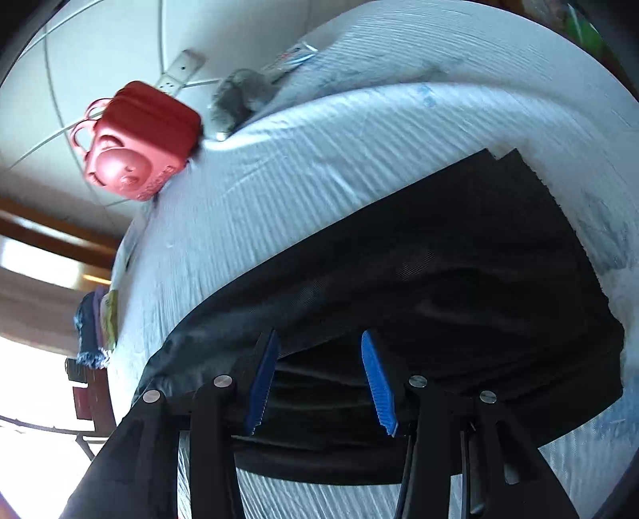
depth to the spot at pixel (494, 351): 0.107 meters
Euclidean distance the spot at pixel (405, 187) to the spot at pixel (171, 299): 0.359 meters
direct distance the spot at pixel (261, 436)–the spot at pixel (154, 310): 0.336 meters
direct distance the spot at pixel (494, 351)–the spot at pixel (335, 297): 0.108 meters
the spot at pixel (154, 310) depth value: 0.380 meters
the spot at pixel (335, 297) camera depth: 0.163 meters
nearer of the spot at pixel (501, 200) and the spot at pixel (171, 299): the spot at pixel (501, 200)
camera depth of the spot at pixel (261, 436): 0.169 meters
